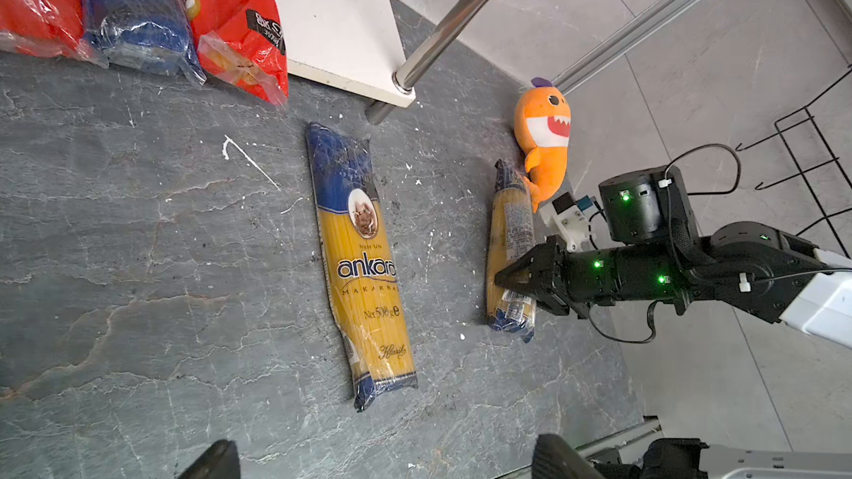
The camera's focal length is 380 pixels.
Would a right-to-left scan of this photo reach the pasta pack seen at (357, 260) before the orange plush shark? no
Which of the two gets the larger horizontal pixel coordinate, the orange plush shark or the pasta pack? the orange plush shark
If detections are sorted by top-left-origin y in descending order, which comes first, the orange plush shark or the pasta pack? the pasta pack
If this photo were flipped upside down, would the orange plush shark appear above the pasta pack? no
